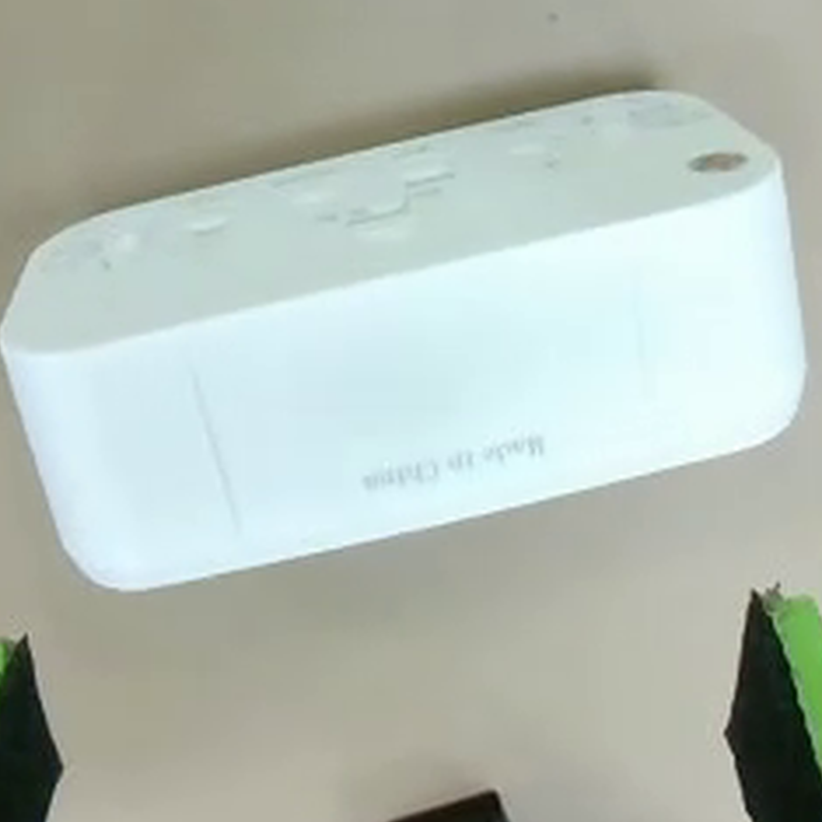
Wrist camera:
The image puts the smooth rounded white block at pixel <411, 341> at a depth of 19.6 cm.
